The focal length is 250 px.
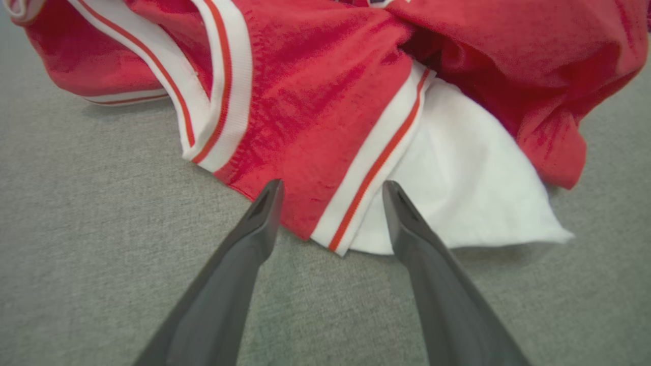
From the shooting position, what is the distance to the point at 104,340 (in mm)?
92

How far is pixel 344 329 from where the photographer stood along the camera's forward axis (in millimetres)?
99

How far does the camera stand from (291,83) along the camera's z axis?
0.12 metres

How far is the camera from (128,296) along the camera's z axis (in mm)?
101

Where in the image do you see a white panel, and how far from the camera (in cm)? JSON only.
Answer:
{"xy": [458, 188], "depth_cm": 11.2}

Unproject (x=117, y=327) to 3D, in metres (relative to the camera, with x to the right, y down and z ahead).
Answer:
(-0.083, 0.061, 0.094)

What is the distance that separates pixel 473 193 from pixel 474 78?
0.07 meters

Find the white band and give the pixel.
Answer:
(376, 168)

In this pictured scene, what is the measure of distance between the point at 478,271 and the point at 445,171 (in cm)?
4.9

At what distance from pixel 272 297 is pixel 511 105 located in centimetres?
15.5

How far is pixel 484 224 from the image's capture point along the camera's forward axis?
0.10 metres

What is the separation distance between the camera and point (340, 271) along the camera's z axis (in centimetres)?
11.0

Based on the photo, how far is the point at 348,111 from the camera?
4.63 inches

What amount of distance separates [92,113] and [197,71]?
9.3cm

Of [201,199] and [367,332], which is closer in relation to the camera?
[367,332]

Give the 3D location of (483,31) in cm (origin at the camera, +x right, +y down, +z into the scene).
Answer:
(7.0, -6.5, 10.8)

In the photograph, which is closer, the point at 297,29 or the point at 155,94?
the point at 297,29

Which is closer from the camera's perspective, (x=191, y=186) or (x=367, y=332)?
(x=367, y=332)

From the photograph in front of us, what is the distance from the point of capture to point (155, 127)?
0.504ft
